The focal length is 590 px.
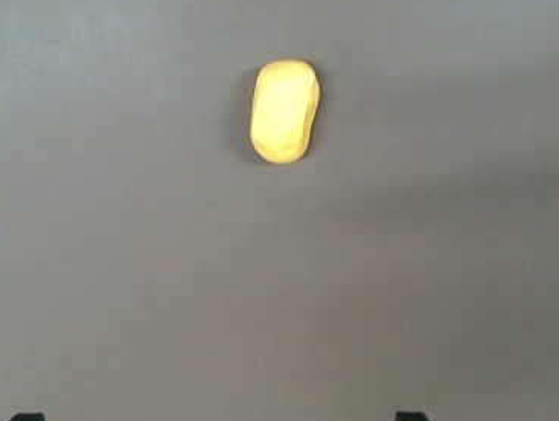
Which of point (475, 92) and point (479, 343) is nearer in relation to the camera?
point (475, 92)

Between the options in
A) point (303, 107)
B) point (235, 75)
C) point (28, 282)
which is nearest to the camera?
point (303, 107)

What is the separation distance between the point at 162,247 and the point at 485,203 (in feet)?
1.056

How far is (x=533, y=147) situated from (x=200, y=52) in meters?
0.327

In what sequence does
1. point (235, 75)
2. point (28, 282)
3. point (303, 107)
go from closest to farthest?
point (303, 107), point (235, 75), point (28, 282)

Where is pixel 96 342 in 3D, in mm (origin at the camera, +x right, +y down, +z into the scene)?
(-194, 140, 616)

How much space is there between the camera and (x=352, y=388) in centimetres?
62.9

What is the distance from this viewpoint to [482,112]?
0.562 meters

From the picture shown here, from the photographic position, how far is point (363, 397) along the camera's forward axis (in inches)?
24.86

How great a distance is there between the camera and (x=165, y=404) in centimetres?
63.4

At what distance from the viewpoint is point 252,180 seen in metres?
0.577

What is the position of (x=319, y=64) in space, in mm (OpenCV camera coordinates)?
(36, -134, 552)

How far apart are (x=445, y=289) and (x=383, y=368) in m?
0.107

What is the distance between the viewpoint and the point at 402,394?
631 mm

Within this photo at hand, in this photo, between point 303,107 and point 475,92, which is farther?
point 475,92

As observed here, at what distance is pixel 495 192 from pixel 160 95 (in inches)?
13.21

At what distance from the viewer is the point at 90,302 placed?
605mm

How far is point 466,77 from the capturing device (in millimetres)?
554

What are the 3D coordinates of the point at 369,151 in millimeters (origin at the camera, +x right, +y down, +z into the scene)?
(86, -56, 571)

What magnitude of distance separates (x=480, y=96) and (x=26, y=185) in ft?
1.461

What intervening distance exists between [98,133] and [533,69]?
0.412 m

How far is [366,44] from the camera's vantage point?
54.8 centimetres
